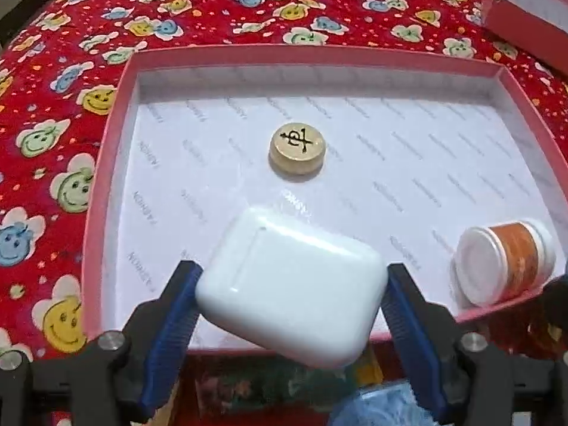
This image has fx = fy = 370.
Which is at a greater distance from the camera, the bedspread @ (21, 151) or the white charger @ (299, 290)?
bedspread

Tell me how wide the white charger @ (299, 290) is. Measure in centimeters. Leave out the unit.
5.2

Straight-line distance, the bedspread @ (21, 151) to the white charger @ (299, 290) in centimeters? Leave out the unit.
20.5

